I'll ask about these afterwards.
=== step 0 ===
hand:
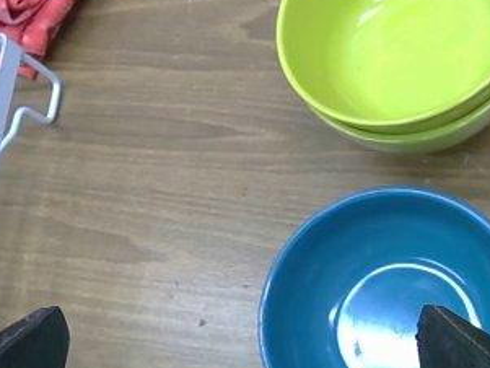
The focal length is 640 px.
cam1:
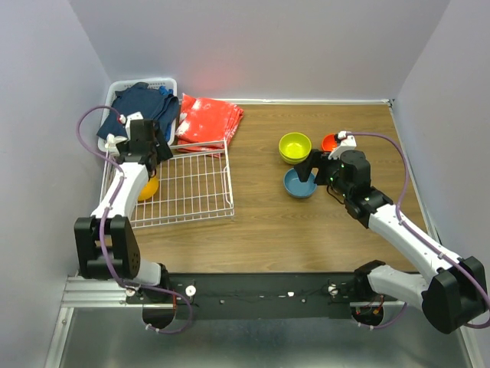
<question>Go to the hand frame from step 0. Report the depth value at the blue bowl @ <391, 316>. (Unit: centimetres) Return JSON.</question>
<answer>{"result_cm": 29.6}</answer>
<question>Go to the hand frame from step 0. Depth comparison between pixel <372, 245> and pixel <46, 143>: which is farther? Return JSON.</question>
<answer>{"result": "pixel <46, 143>"}</answer>
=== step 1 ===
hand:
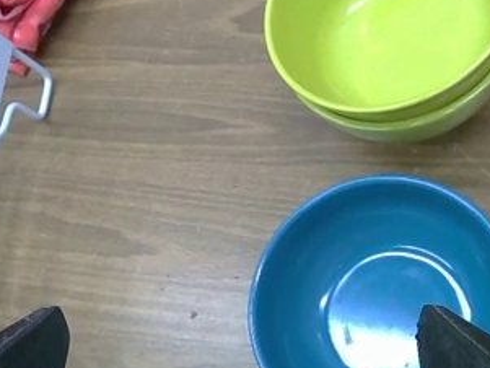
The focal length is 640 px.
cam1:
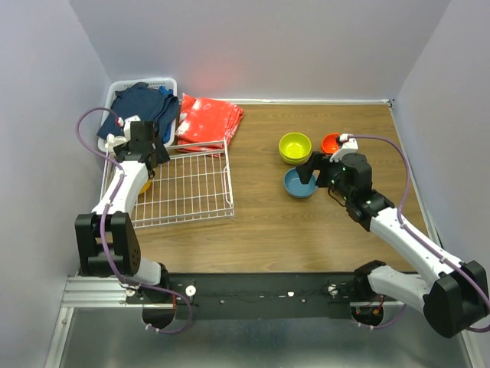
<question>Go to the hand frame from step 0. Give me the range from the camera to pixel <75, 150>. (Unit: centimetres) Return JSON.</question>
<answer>{"result_cm": 42.4}</answer>
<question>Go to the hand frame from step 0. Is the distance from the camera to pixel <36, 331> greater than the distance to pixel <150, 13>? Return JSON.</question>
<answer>{"result": false}</answer>
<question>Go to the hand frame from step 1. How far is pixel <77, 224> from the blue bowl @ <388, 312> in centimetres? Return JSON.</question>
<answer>{"result_cm": 20.4}</answer>
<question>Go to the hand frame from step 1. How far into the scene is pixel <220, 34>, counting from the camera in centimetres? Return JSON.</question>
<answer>{"result_cm": 40.6}</answer>
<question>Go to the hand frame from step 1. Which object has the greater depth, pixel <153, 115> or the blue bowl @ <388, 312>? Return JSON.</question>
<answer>{"result": "pixel <153, 115>"}</answer>
